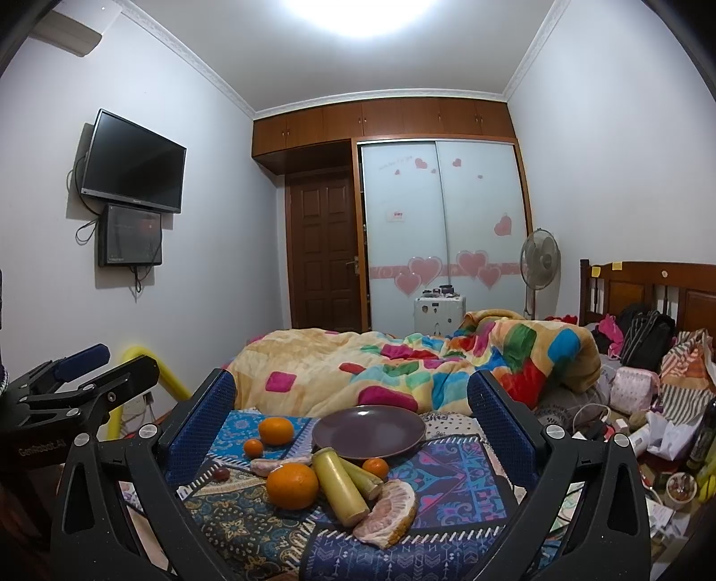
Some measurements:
What depth does the camera see the plate at pixel (368,431) at, in cm?
Answer:
about 45.3 centimetres
How do point (286,182) and the big orange at pixel (291,486) compare, which is closer to the camera?
Answer:
the big orange at pixel (291,486)
Not the pixel distance, the real one: how far is the plate at pixel (368,431) from the big orange at pixel (291,486), in cm?
Answer:
about 21.8 centimetres
Compared with point (343,403), is point (417,258) farther from the camera?
Answer:
yes
In this image, is point (138,311) over 300 centimetres away from the camera?
Answer:
no
